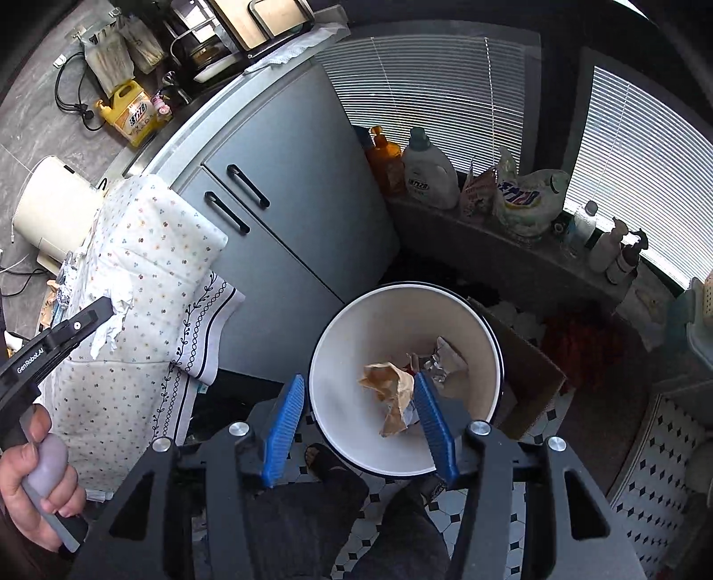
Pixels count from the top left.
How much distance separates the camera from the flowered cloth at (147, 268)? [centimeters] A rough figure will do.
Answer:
33 cm
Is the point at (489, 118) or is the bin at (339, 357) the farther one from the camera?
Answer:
the point at (489, 118)
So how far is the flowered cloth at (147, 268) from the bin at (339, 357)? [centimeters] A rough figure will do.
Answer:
33 cm
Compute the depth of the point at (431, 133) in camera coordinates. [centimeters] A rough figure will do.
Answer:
61 cm
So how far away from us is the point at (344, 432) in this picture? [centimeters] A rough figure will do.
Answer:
35 cm
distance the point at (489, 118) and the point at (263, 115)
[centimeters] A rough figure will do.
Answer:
49 cm
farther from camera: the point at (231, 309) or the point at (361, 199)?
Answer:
the point at (361, 199)
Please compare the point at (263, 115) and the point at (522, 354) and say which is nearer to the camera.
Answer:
the point at (263, 115)
